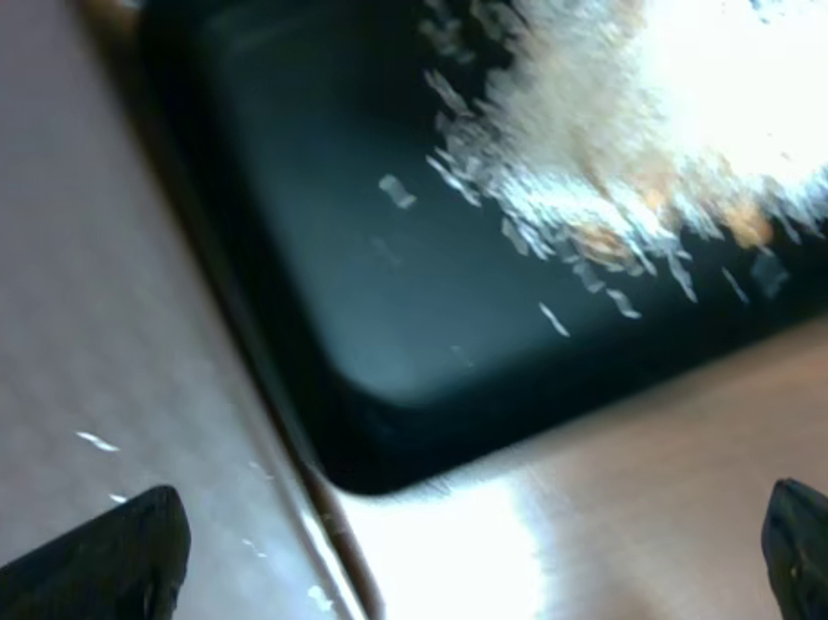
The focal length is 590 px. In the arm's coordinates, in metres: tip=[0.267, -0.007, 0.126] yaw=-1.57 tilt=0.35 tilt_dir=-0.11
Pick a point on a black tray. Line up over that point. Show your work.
Black tray: at (419, 368)
Spot straight below the gripper: (450, 382)
Error right in the image ≈ -0.012 m
Error up in the image ≈ 0.005 m
Image right, in the arm's axes = (cos(yaw), sin(yaw)) = (cos(-1.57), sin(-1.57)) = (0.001, -1.000)
Image up, in the arm's axes = (-sin(yaw), cos(yaw)) = (1.000, 0.001)
Move = error right · image right + error up · image up = -0.012 · (0.001, -1.000) + 0.005 · (1.000, 0.001) = (0.005, 0.012) m
Goal = tip + move = (0.267, -0.007) + (0.005, 0.012) = (0.272, 0.005) m
Length of the move = √(0.005² + 0.012²) = 0.013 m
Lined up before the move (within 0.02 m)? 0.013 < 0.02, so yes
